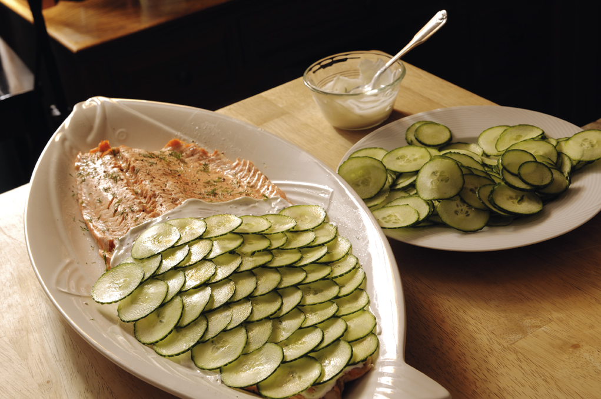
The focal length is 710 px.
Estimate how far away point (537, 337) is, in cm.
53.3
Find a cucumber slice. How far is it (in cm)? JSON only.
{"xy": [252, 366], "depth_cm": 48.3}
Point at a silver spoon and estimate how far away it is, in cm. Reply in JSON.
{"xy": [407, 48], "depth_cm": 74.9}
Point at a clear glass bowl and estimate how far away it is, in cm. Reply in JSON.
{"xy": [351, 77], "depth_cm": 81.4}
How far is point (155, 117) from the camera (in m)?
0.718
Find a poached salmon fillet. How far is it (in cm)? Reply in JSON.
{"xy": [156, 186], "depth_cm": 63.8}
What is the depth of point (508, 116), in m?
0.717
